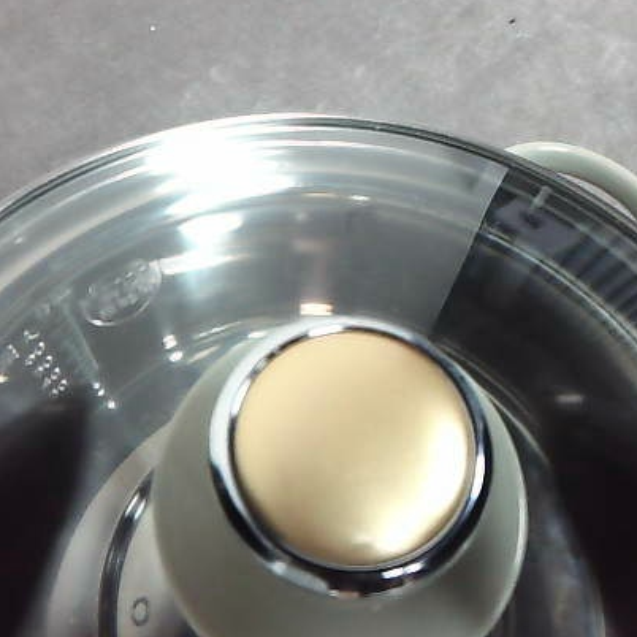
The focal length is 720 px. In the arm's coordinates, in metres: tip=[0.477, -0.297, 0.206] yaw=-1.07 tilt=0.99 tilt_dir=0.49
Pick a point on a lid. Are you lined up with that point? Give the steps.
Lid: at (108, 282)
Going straight down, the gripper lands at: (312, 405)
Offset right in the picture ~ -0.057 m
Offset up in the picture ~ 0.060 m
Picture right, in the arm's axes = (cos(yaw), sin(yaw)) = (cos(-1.07), sin(-1.07)) = (0.480, -0.877)
Picture up, in the arm's axes = (-sin(yaw), cos(yaw)) = (0.877, 0.480)
Move = offset right * picture right + offset up * picture up = -0.057 * (0.480, -0.877) + 0.060 * (0.877, 0.480) = (0.025, 0.079) m
New position = tip + move = (0.477, -0.297) + (0.025, 0.079) = (0.502, -0.218) m
Distance to move = sqrt(0.025**2 + 0.079**2) = 0.083 m
Lined up (within 0.02 m)? 0.083 >= 0.02, so no
